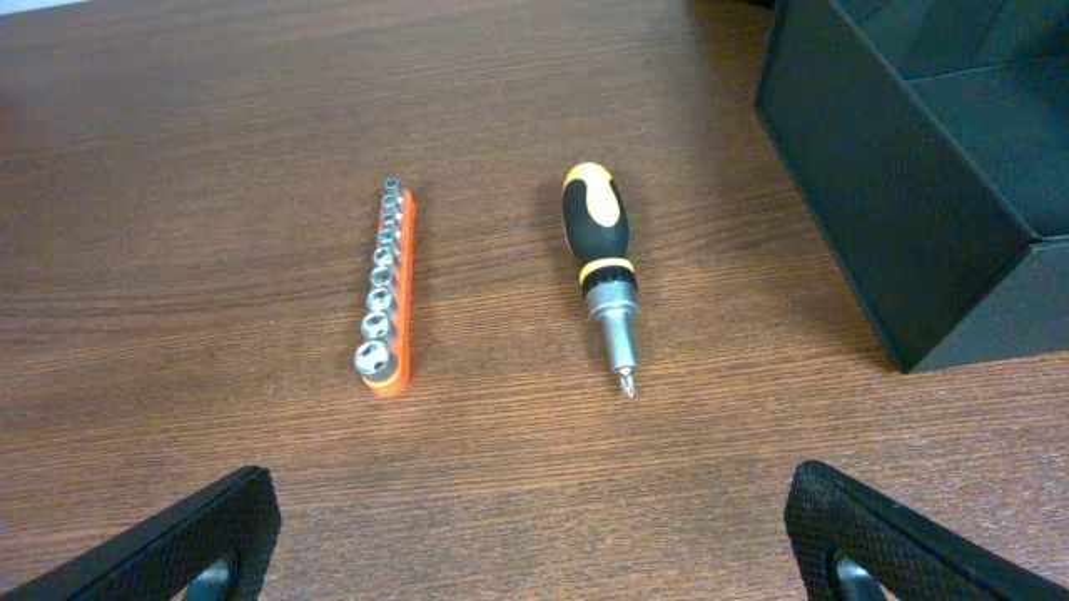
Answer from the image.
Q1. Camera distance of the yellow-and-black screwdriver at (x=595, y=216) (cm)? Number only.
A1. 24.7

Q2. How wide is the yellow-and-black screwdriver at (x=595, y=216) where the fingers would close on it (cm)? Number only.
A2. 2.3

